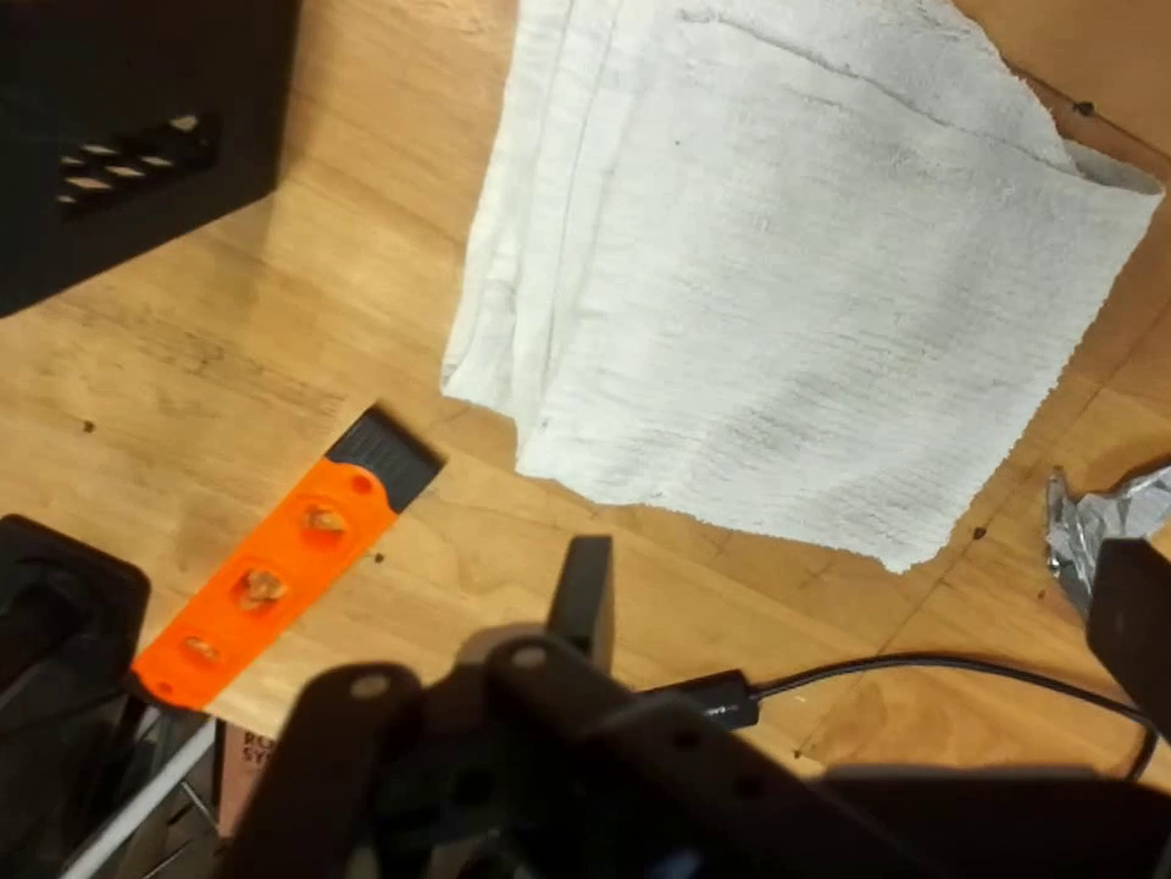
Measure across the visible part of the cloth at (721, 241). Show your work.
Actual size ≈ 22.6 cm
Opposite edges: (483, 187), (1087, 325)
Apparent size = √((1087 − 483)² + (325 − 187)²) = 620 px
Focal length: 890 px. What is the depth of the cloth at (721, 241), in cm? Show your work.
Distance = focal length × actual size ÷ apparent size = 890 × 22.6 ÷ 620 = 32.4 cm
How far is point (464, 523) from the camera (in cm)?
41.0
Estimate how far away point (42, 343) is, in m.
0.386
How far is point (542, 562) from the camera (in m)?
0.415
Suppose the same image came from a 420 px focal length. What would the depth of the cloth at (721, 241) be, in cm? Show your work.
Distance = focal length × actual size ÷ apparent size = 420 × 22.6 ÷ 620 = 15.3 cm
